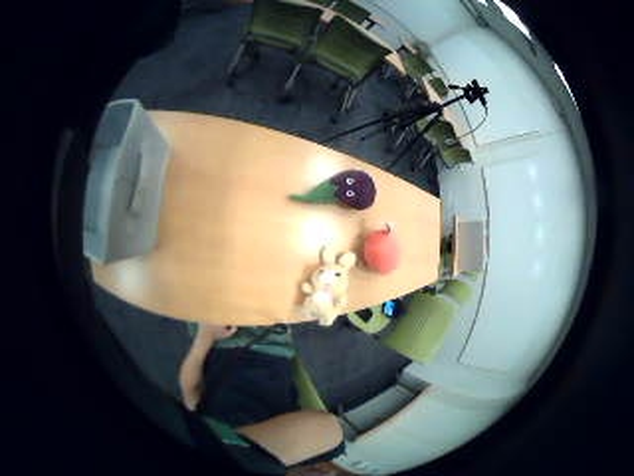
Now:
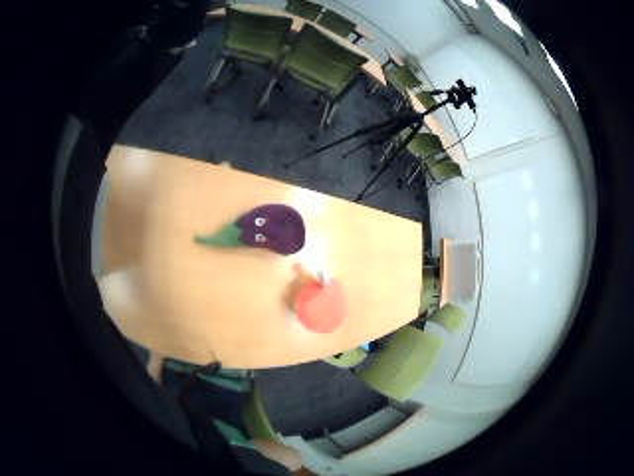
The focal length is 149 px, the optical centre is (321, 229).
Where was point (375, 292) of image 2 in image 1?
[410, 251]
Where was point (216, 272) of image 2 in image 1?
[307, 223]
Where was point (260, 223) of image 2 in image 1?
[350, 182]
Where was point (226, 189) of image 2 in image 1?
[312, 157]
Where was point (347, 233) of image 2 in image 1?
[392, 199]
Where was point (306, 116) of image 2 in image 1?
[326, 100]
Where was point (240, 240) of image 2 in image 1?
[335, 195]
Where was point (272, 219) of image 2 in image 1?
[358, 179]
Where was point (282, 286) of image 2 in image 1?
[352, 237]
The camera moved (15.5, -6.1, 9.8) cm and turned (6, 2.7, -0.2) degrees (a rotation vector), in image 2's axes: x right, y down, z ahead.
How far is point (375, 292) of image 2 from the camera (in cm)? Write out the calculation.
Same point in image 1: (410, 251)
Lens distortion: too large to triangulate
Depth by eye ≈ 45.7 cm
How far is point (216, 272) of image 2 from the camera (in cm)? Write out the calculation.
Same point in image 1: (307, 223)
Lens distortion: too large to triangulate
Depth by eye ≈ 24.7 cm
